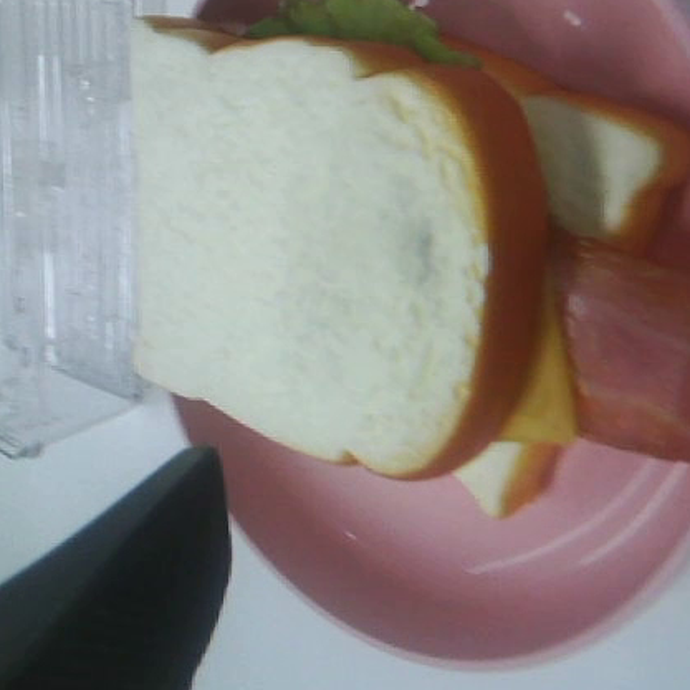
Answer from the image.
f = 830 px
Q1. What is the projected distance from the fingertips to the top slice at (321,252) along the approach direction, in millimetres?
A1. 78 millimetres

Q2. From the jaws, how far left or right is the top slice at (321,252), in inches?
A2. 1.2 inches left

